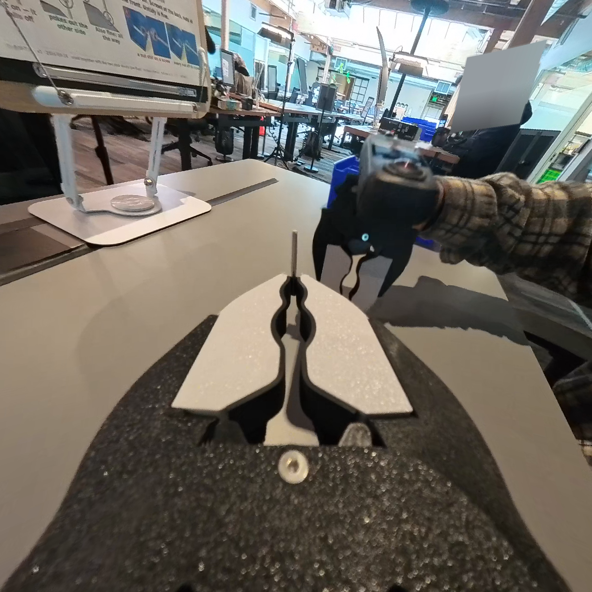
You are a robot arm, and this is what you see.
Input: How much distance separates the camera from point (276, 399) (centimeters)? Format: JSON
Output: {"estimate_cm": 7.1}
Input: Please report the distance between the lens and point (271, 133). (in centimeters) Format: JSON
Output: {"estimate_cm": 454.9}
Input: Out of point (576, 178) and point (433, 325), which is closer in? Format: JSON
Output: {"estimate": "point (433, 325)"}
